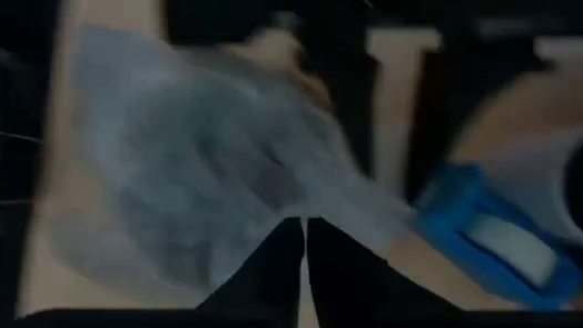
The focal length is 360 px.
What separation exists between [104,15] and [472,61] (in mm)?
247

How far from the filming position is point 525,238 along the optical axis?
0.238 metres

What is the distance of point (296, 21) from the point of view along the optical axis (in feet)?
0.464

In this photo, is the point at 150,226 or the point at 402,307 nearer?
the point at 402,307

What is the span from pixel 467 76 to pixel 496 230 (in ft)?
0.448

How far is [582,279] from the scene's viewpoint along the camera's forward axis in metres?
0.247

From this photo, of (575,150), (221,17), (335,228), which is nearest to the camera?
(335,228)

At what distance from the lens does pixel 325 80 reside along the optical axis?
0.148 metres

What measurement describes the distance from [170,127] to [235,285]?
0.707ft

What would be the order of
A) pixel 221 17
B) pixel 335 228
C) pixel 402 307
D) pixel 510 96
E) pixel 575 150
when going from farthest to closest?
pixel 510 96 > pixel 575 150 > pixel 221 17 > pixel 335 228 > pixel 402 307

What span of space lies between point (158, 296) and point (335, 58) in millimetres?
209

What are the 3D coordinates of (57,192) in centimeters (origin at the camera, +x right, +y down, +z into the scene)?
(-16.7, 2.1, 24.4)

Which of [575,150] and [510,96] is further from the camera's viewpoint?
[510,96]

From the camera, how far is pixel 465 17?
14.3cm

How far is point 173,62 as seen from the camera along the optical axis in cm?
26.1

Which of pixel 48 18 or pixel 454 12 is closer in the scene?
pixel 454 12

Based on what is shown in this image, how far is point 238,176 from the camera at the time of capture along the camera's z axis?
0.865 feet

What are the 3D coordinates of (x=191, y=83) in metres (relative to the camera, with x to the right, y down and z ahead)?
(-0.074, -0.059, 0.261)

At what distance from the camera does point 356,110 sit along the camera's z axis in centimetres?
15.4

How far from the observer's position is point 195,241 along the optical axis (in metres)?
0.257

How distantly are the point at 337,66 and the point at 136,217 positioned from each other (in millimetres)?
186

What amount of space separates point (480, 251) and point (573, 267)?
64 mm

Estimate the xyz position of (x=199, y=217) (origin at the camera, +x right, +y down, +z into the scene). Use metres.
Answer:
(-0.067, 0.039, 0.258)
